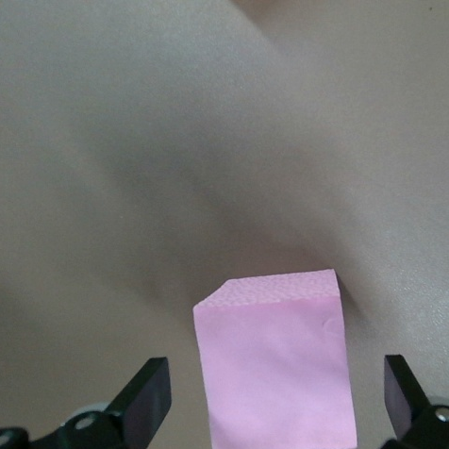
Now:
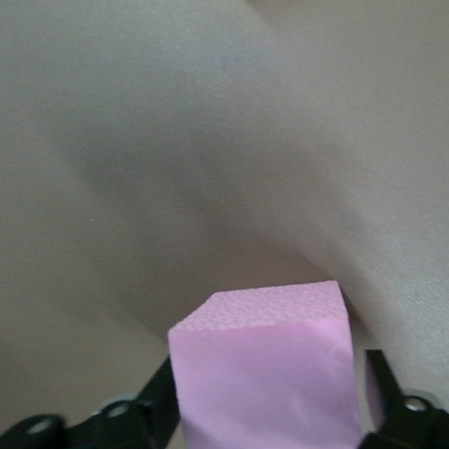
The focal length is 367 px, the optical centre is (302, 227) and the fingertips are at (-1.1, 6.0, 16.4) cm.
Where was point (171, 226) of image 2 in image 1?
[189, 222]
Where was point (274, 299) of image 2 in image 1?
[279, 284]
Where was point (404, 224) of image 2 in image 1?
[393, 219]
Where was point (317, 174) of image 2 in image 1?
[316, 176]
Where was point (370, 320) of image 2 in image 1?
[363, 304]
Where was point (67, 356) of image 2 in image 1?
[99, 332]
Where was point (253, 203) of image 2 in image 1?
[260, 201]
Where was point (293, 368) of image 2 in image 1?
[295, 337]
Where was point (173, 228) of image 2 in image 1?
[191, 224]
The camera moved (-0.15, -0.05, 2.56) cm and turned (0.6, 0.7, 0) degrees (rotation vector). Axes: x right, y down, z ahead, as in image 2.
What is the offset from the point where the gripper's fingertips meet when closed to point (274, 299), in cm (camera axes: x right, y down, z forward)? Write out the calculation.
In image 1: (279, 284)
Lens distortion: small
Corrected for the turn = (279, 284) rotated by (-0.6, -0.7, 0) degrees = (274, 288)
Shift in y = 288 - 299 = -11 px
Pixels from centre = 288 - 227 = 61 px
Depth = (focal length × move down - pixels from centre × move ahead) / shift = (367 × (-0.05) - 61 × 2.56) / (-11) = (-18.35 - 156.16) / (-11) = -174.51 / (-11) = 15.9 cm
Right of the camera = (x - centre x) × depth / focal length = (274 - 302) × 15.9 / 367 = -1.2 cm
Down from the camera = (y - centre y) × depth / focal length = (299 - 227) × 15.9 / 367 = 3.1 cm
From the fingertips = (right, down, depth) - fingertips = (-1.2, 3.1, 15.9) - (-1.1, 6.0, 16.4) = (-0.1, -2.9, -0.5) cm
Between the fingers? no
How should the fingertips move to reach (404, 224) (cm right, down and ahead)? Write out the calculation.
In image 1: (393, 219)
Lens distortion: small
Corrected for the turn = (393, 219) rotated by (-0.6, -0.7, 0) degrees = (388, 223)
Shift in x = 388 - 404 = -16 px
Pixels from centre = 388 - 302 = 86 px
Depth = (focal length × move right - pixels from centre × move ahead) / shift = (367 × (-0.15) - 86 × 2.56) / (-16) = (-55.05 - 220.16) / (-16) = -275.21 / (-16) = 17.2 cm
Right of the camera = (x - centre x) × depth / focal length = (404 - 302) × 17.2 / 367 = 4.8 cm
Down from the camera = (y - centre y) × depth / focal length = (224 - 227) × 17.2 / 367 = -0.1 cm
From the fingertips = (right, down, depth) - fingertips = (4.8, -0.1, 17.2) - (-1.1, 6.0, 16.4) = (5.9, -6.1, 0.8) cm
Between the fingers? no
